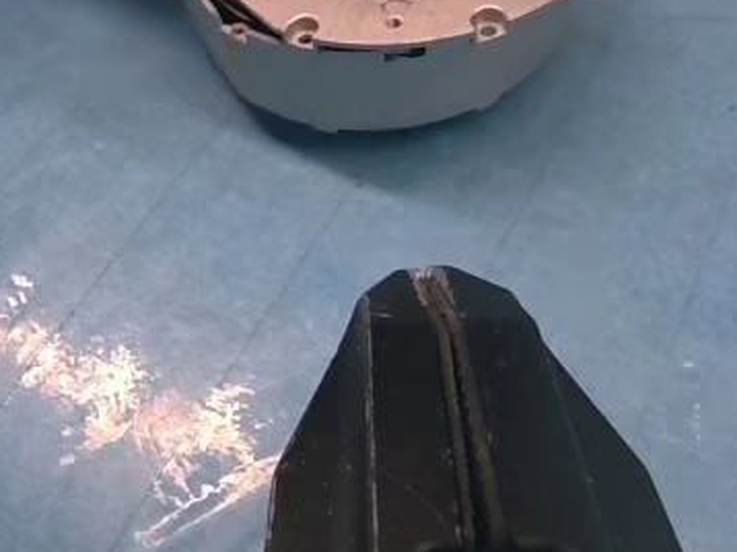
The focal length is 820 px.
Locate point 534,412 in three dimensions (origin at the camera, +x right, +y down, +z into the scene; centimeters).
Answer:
(1.4, 1.1, 7.1)

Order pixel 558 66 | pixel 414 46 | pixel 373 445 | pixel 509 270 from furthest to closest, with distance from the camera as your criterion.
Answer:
pixel 558 66 > pixel 509 270 > pixel 414 46 > pixel 373 445

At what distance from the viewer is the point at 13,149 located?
0.643ft

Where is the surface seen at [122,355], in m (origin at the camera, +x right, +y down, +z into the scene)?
(-0.052, 0.017, 0.170)

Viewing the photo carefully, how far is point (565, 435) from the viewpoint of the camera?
0.070 meters

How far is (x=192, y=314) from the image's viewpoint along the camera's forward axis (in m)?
0.174

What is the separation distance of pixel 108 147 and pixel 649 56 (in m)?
0.135

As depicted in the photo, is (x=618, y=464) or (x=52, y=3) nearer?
(x=618, y=464)

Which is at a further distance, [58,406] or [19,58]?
[19,58]

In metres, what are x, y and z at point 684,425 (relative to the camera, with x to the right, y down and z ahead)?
(0.060, 0.028, 0.160)

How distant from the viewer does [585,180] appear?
184 mm

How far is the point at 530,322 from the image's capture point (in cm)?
8.4

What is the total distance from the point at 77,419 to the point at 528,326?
0.113 metres

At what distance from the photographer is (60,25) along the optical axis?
0.215m

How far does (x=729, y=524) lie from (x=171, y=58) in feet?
0.535

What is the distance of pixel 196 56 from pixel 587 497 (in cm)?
17.1

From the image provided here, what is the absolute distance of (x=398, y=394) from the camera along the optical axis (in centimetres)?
7.2

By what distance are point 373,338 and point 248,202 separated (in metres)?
0.113

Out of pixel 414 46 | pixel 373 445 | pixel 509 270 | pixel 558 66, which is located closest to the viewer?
pixel 373 445

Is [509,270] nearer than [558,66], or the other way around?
[509,270]

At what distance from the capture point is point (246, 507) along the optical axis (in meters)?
0.156

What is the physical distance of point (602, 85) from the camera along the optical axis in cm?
19.6

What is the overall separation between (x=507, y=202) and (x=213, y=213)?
67 mm
